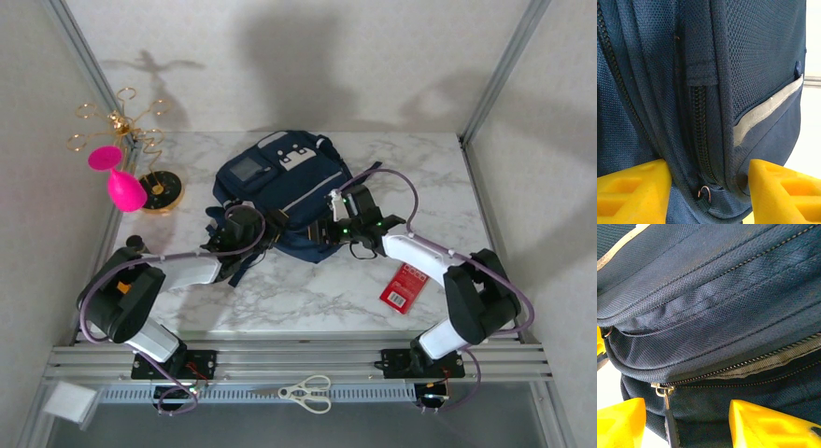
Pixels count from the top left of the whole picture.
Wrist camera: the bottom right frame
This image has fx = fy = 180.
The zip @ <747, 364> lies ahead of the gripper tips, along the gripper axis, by 0.8 centimetres.
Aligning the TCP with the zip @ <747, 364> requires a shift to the right.
